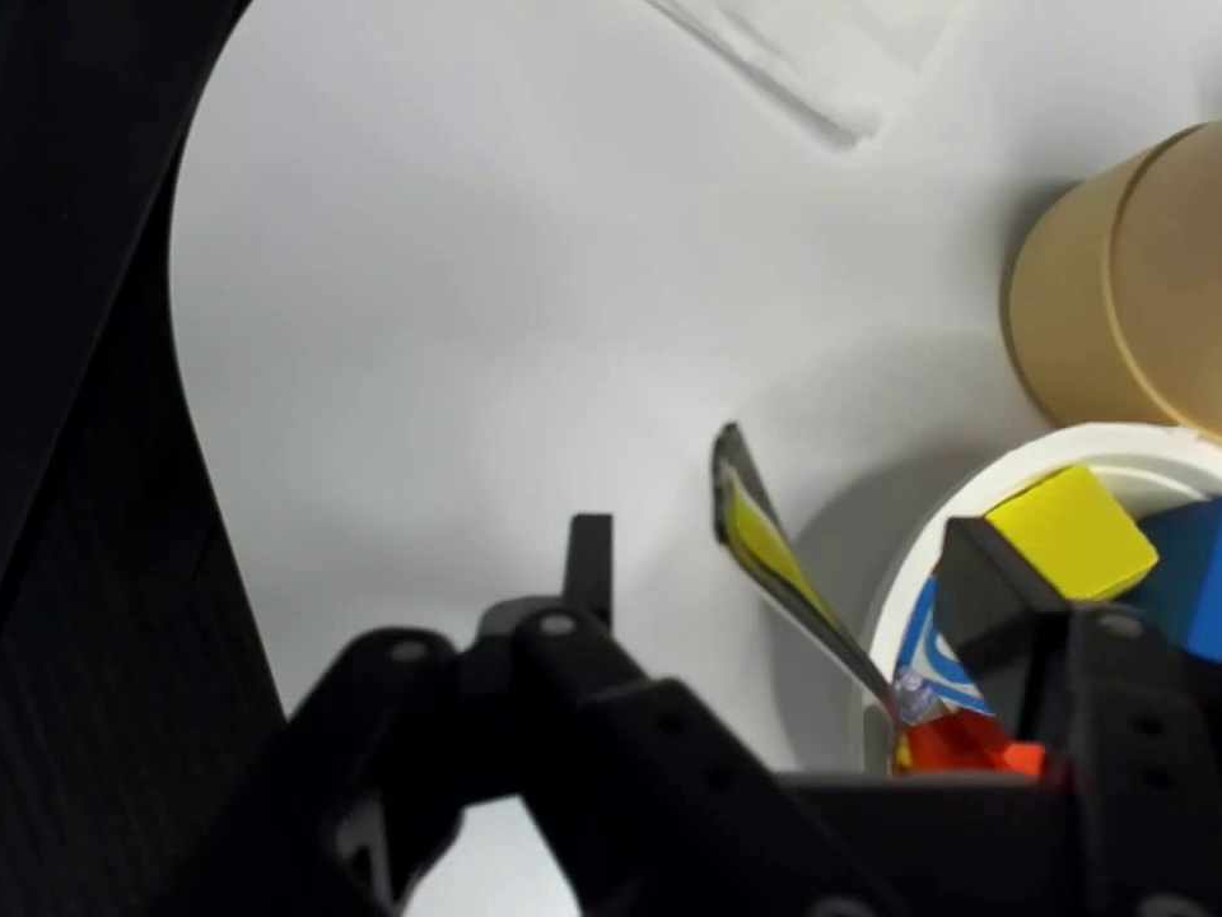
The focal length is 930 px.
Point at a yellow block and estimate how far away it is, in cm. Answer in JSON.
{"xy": [1063, 520], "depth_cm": 23.8}
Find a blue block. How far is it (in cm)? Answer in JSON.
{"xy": [1216, 590], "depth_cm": 23.5}
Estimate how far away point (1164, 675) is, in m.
0.109
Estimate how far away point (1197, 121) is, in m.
0.324
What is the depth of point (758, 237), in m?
0.288
